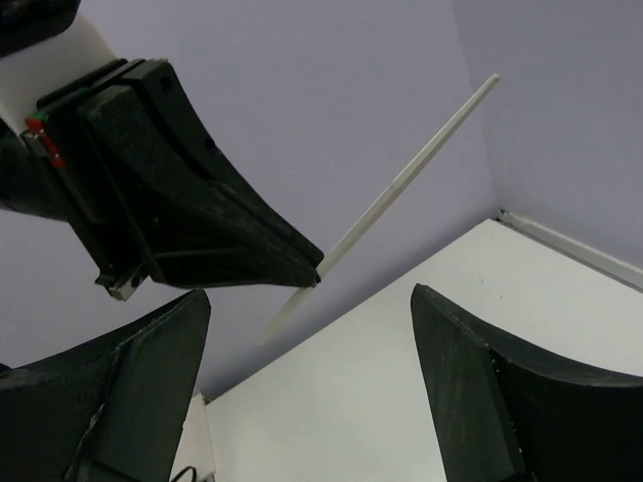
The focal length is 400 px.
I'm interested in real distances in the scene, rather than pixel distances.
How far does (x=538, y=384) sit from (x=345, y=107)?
0.67m

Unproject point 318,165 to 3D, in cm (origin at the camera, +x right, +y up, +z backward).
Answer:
(-0.5, 13.1, -70.2)

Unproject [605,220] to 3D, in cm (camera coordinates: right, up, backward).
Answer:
(45.5, 3.3, -63.5)

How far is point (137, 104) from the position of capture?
0.16m

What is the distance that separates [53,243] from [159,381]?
61.6 centimetres

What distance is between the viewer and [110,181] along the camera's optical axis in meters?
0.17

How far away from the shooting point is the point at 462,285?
73.6 centimetres

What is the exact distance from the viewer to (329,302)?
82.4cm

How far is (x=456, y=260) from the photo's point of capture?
0.80m

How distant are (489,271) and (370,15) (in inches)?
19.03

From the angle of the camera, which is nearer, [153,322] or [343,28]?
[153,322]

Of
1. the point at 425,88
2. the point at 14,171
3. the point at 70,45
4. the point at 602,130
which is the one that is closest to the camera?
the point at 70,45

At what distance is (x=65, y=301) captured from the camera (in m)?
0.64

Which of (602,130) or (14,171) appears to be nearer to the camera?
(14,171)

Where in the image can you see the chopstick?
(404, 185)

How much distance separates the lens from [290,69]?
624 millimetres

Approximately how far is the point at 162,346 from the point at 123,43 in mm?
565

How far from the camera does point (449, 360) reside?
10.5 centimetres
